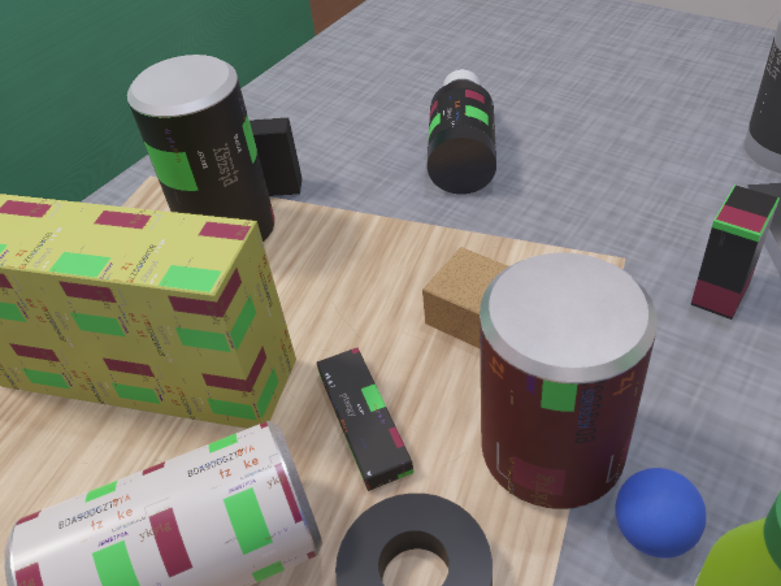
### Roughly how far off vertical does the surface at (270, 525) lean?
37°.

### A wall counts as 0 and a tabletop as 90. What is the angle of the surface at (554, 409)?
0°.

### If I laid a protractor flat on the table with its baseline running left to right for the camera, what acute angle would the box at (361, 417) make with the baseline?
69°.

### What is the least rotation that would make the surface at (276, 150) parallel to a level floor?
90°.

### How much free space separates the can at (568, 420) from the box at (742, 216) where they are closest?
9.9 cm.

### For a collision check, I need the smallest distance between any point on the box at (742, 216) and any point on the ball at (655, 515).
13.1 cm.

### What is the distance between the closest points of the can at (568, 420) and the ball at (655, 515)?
0.7 cm.

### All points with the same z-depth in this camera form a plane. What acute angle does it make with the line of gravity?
46°.

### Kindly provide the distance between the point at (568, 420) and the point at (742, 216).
17.7 cm.

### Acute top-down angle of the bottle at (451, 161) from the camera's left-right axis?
86°.

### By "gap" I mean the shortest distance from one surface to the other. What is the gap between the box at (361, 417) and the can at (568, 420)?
3.7 cm.

